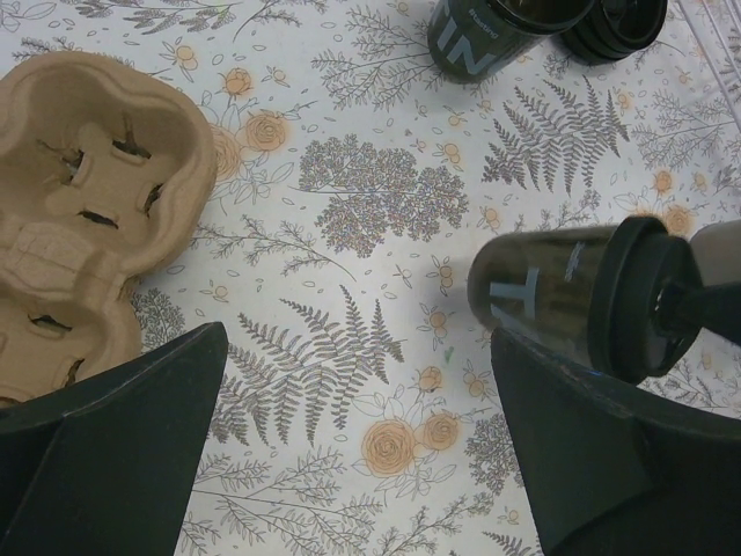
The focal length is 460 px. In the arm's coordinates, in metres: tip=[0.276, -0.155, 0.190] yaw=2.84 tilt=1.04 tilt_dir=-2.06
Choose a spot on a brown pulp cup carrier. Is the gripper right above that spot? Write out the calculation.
Brown pulp cup carrier: at (109, 156)
Where the gripper would land: (286, 339)
Offset right in the image ≈ -0.111 m
Offset up in the image ≈ 0.106 m
Image right, in the arm's axes = (cos(yaw), sin(yaw)) = (cos(2.84), sin(2.84)) = (-0.955, 0.297)
Image up, in the arm's axes = (-sin(yaw), cos(yaw)) = (-0.297, -0.955)
Move = offset right × image right + offset up × image up = -0.111 × (-0.955, 0.297) + 0.106 × (-0.297, -0.955) = (0.075, -0.134) m
New position = tip + move = (0.276, -0.155) + (0.075, -0.134) = (0.351, -0.289) m
Length of the move = √(0.075² + (-0.134)²) = 0.154 m
Lined up (within 0.02 m)? 0.154 ≥ 0.02, so no
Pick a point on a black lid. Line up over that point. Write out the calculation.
Black lid: at (631, 348)
Where the gripper would land: (286, 339)
Offset right in the image ≈ 0.137 m
Offset up in the image ≈ -0.004 m
Image right, in the arm's axes = (cos(yaw), sin(yaw)) = (cos(2.84), sin(2.84)) = (-0.955, 0.297)
Image up, in the arm's axes = (-sin(yaw), cos(yaw)) = (-0.297, -0.955)
Move = offset right × image right + offset up × image up = 0.137 × (-0.955, 0.297) + (-0.004) × (-0.297, -0.955) = (-0.130, 0.045) m
New position = tip + move = (0.276, -0.155) + (-0.130, 0.045) = (0.146, -0.110) m
Length of the move = √((-0.130)² + 0.045²) = 0.138 m
Already lined up (within 0.02 m)? 0.138 ≥ 0.02, so no
